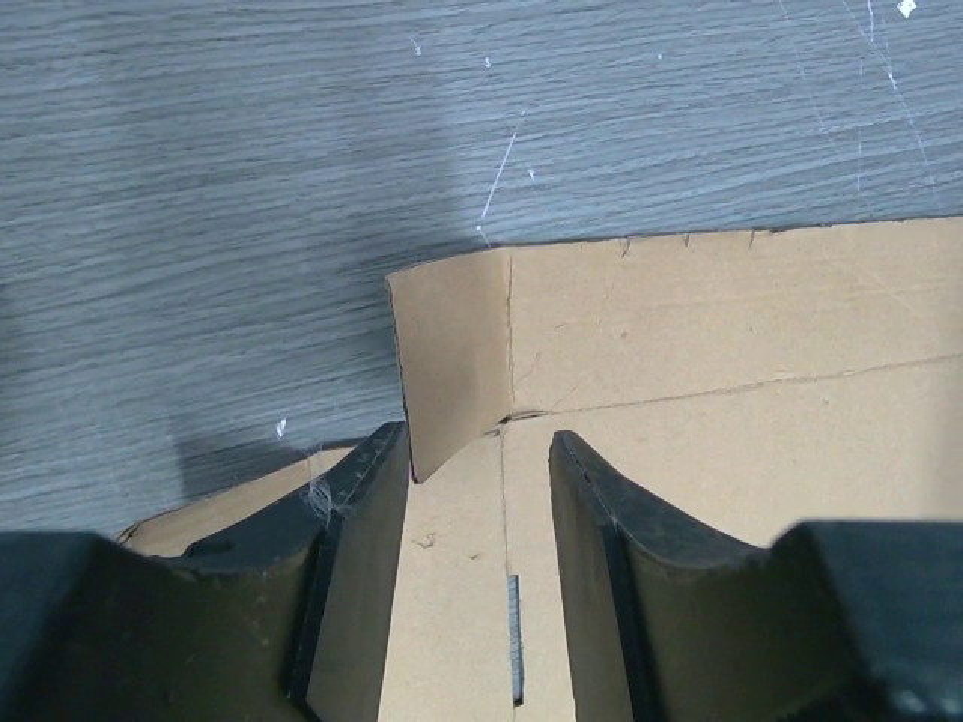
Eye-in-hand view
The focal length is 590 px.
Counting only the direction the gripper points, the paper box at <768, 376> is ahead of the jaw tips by 5.9 centimetres.
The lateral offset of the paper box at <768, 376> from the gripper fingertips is 11.3 centimetres right.
